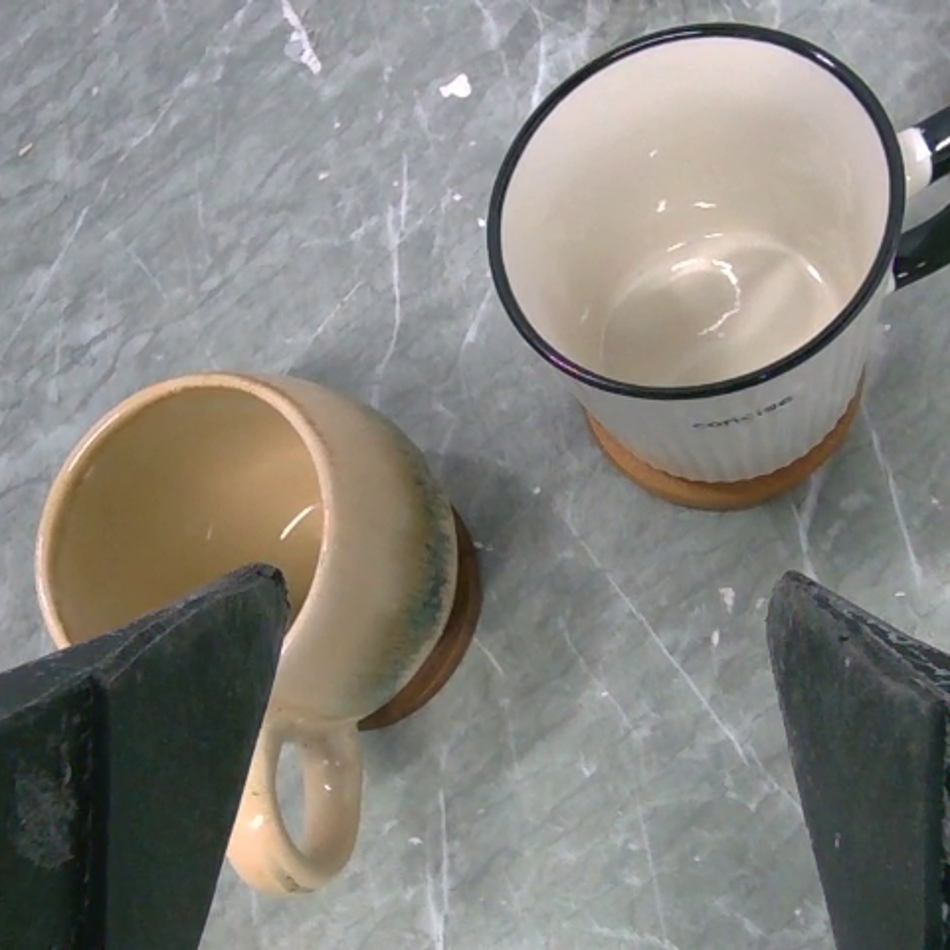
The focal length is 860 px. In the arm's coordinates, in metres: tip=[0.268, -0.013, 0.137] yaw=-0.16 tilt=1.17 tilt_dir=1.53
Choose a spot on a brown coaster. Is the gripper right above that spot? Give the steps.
Brown coaster: at (717, 495)
Spot straight below the gripper: (646, 639)
Gap right in the picture: about 0.025 m
Gap up in the picture: about 0.041 m
Picture right, in the arm's axes = (cos(yaw), sin(yaw)) = (cos(-0.16), sin(-0.16)) = (0.987, -0.159)
Picture up, in the arm's axes = (-sin(yaw), cos(yaw)) = (0.159, 0.987)
Move = gap right * picture right + gap up * picture up = 0.025 * (0.987, -0.159) + 0.041 * (0.159, 0.987) = (0.031, 0.036) m
Target = tip + move = (0.268, -0.013) + (0.031, 0.036) = (0.299, 0.023) m
Distance to move = sqrt(0.031^2 + 0.036^2) = 0.048 m
Lined up (within 0.02 m)? 0.048 >= 0.02, so no
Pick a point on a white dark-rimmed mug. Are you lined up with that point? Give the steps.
White dark-rimmed mug: at (701, 246)
Spot straight below the gripper: (646, 639)
Gap right in the picture: about 0.026 m
Gap up in the picture: about 0.107 m
Picture right, in the arm's axes = (cos(yaw), sin(yaw)) = (cos(-0.16), sin(-0.16)) = (0.987, -0.159)
Picture up, in the arm's axes = (-sin(yaw), cos(yaw)) = (0.159, 0.987)
Move = gap right * picture right + gap up * picture up = 0.026 * (0.987, -0.159) + 0.107 * (0.159, 0.987) = (0.043, 0.101) m
Target = tip + move = (0.268, -0.013) + (0.043, 0.101) = (0.311, 0.088) m
Distance to move = sqrt(0.043^2 + 0.101^2) = 0.110 m
Lined up (within 0.02 m)? 0.110 >= 0.02, so no
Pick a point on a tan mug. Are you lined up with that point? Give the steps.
Tan mug: at (240, 470)
Spot straight below the gripper: (646, 639)
Gap right in the picture: about -0.114 m
Gap up in the picture: about 0.047 m
Picture right, in the arm's axes = (cos(yaw), sin(yaw)) = (cos(-0.16), sin(-0.16)) = (0.987, -0.159)
Picture up, in the arm's axes = (-sin(yaw), cos(yaw)) = (0.159, 0.987)
Move = gap right * picture right + gap up * picture up = -0.114 * (0.987, -0.159) + 0.047 * (0.159, 0.987) = (-0.105, 0.065) m
Target = tip + move = (0.268, -0.013) + (-0.105, 0.065) = (0.163, 0.052) m
Distance to move = sqrt((-0.105)^2 + 0.065^2) = 0.123 m
Lined up (within 0.02 m)? 0.123 >= 0.02, so no
